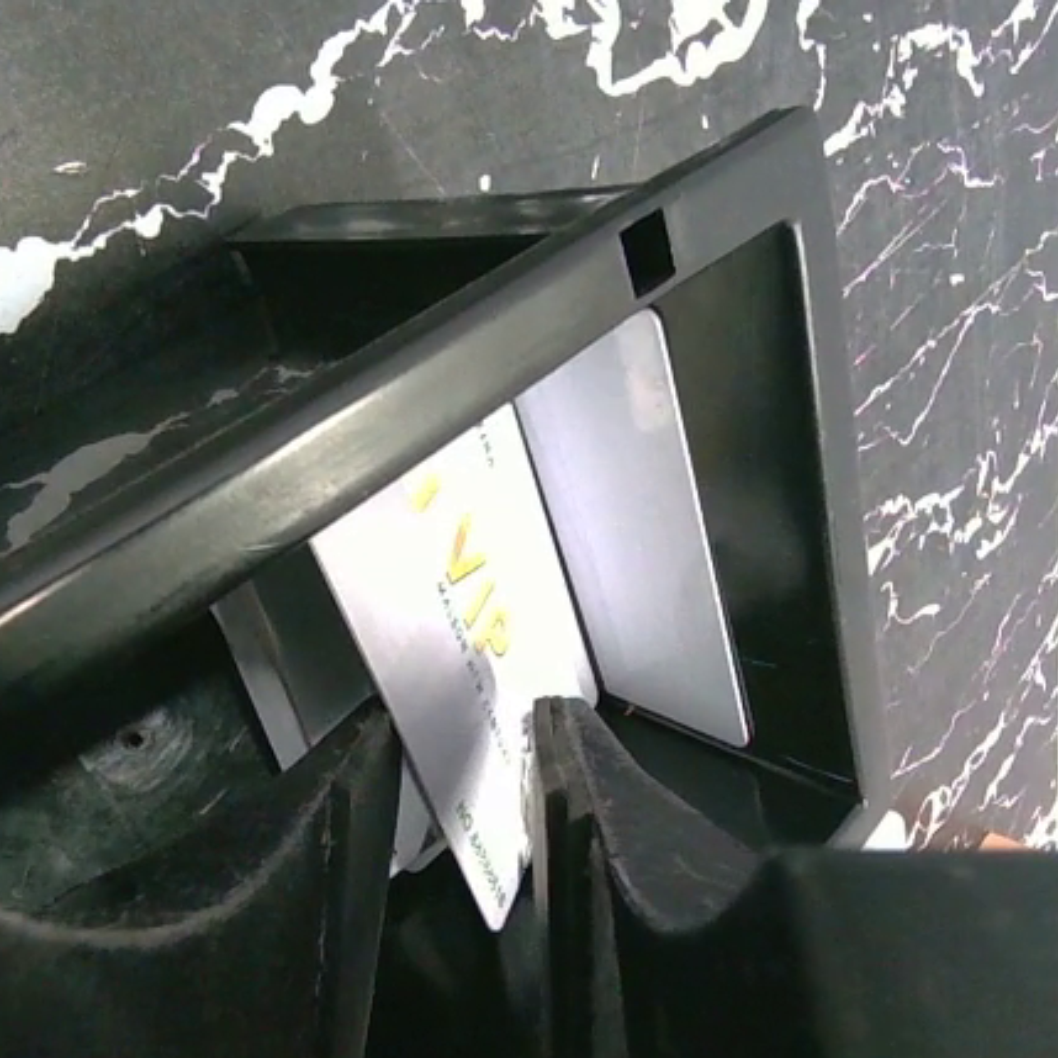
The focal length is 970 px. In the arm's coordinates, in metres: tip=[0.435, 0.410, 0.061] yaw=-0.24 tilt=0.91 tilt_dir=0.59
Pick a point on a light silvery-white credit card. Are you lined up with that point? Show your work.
Light silvery-white credit card: at (442, 568)
Where the gripper would land if lowered vertically: (463, 709)
Error right in the image ≈ -0.001 m
Error up in the image ≈ 0.022 m
Image right, in the arm's axes = (cos(yaw), sin(yaw)) = (cos(-0.24), sin(-0.24)) = (0.971, -0.238)
Image up, in the arm's axes = (-sin(yaw), cos(yaw)) = (0.238, 0.971)
Move = error right · image right + error up · image up = -0.001 · (0.971, -0.238) + 0.022 · (0.238, 0.971) = (0.004, 0.022) m
New position = tip + move = (0.435, 0.410) + (0.004, 0.022) = (0.439, 0.432) m
Distance to move = √(0.004² + 0.022²) = 0.022 m
Lined up (within 0.02 m)? 0.022 ≥ 0.02, so no
